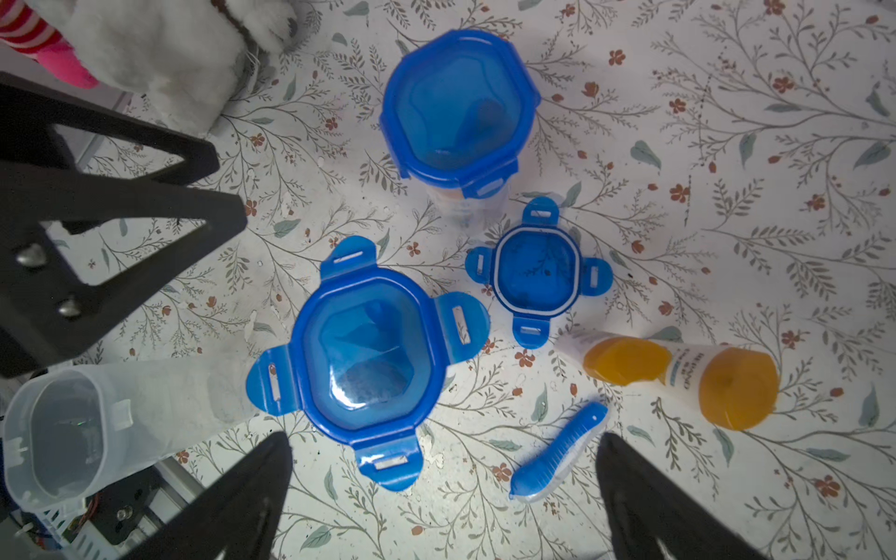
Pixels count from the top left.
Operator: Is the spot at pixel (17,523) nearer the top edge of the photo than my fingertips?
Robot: No.
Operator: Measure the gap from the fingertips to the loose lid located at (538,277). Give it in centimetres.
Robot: About 22.6 centimetres straight-line.
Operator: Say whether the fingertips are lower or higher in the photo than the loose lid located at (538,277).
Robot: The fingertips are lower in the photo.
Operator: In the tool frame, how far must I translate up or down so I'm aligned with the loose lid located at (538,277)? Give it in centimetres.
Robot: You'd move 4.8 centimetres down.
